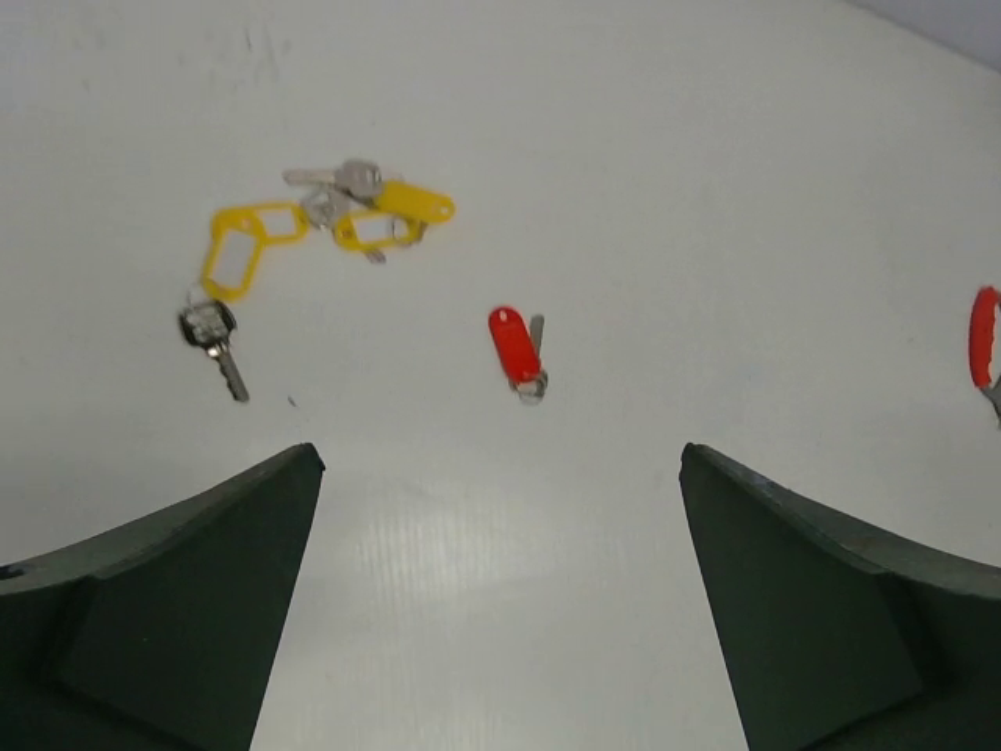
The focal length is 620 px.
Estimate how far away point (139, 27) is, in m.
0.315
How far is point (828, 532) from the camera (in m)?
0.090
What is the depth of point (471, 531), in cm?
33.4
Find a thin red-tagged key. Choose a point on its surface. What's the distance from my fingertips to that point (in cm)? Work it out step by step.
Where the fingertips would meet: pixel (497, 456), depth ≈ 14.9 cm
Thin red-tagged key: pixel (512, 340), depth ≈ 36.4 cm
Forward = object depth - fingertip depth = 36.4 - 14.9 = 21.5 cm
Right of the fingertips ≈ 0.6 cm
Down from the fingertips ≈ -4.4 cm
Total distance = √(forward² + right² + down²) = √(21.5² + 0.6² + (-4.4)²) = 22.0 cm
